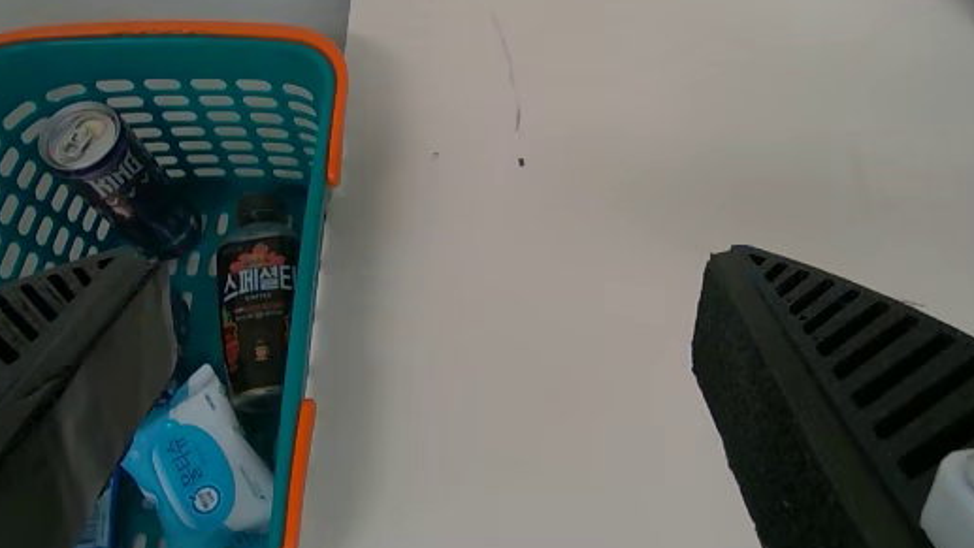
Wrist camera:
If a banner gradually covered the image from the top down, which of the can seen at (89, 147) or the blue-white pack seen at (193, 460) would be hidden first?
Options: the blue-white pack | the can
the can
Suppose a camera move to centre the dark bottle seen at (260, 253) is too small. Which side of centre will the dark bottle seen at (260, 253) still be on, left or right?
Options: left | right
left
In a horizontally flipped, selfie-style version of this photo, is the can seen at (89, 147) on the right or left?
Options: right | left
right
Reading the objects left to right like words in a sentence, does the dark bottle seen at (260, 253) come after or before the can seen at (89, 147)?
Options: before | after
after
